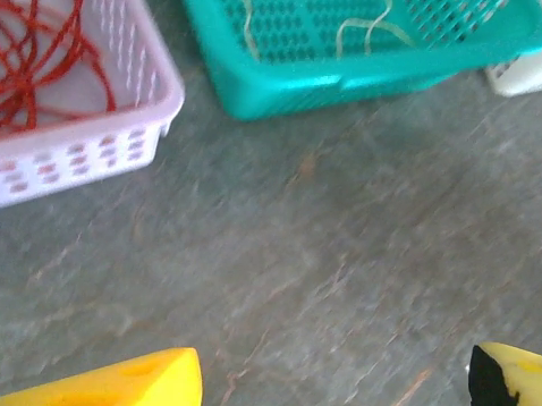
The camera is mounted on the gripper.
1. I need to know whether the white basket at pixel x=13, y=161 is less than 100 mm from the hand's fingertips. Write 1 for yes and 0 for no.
0
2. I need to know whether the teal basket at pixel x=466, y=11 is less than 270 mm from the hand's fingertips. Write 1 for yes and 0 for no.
0
